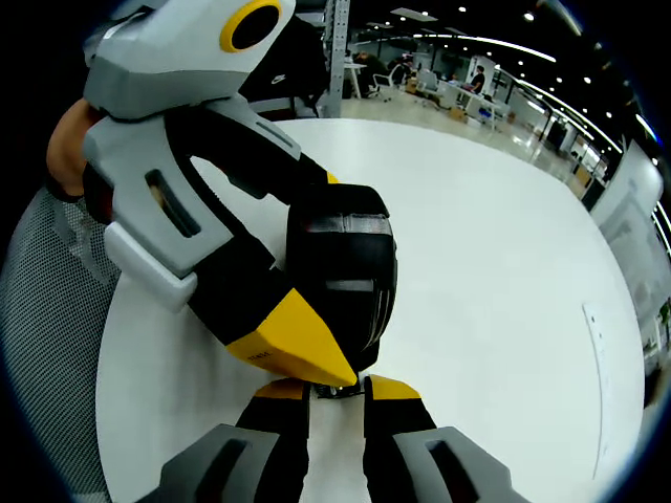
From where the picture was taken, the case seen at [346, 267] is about 7.5 cm away.
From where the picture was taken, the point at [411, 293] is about 16.4 cm away.
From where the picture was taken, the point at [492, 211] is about 24.1 cm away.
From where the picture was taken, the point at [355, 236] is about 7.7 cm away.
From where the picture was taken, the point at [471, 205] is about 24.0 cm away.
